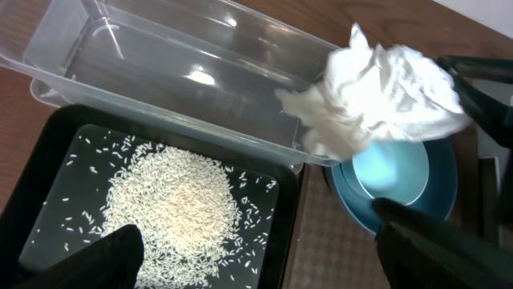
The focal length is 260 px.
**Distance the end effector must still advance to draw level with the rice at (170, 197)?
A) 8.0 cm B) 78.6 cm C) 17.1 cm D) 36.7 cm**
C)

**Distance the end effector must still advance to draw level with the tissue?
A) 9.8 cm B) 17.0 cm**
A)

**Distance the end effector must still advance to draw level with the black tray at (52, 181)?
A) 25.2 cm B) 15.7 cm**
B)

**Distance the end effector must still advance to draw level with the pale mint bowl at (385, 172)?
A) 11.9 cm B) 25.7 cm C) 55.4 cm**
B)

